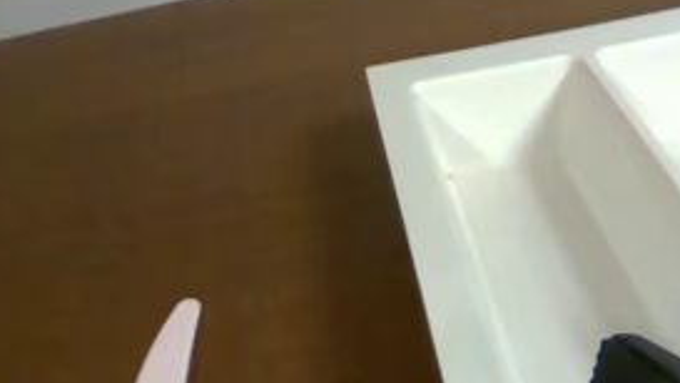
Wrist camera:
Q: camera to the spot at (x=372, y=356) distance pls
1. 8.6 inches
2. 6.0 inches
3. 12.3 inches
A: 3.
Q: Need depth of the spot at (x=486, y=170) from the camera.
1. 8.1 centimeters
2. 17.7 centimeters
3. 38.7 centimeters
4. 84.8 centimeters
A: 3.
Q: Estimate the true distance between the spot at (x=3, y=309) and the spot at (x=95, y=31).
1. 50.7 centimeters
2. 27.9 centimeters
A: 2.
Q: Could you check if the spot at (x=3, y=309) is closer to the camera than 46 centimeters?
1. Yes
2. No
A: 1.
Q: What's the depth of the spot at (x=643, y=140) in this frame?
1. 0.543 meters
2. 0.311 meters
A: 2.
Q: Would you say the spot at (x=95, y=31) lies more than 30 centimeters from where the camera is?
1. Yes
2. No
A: 1.
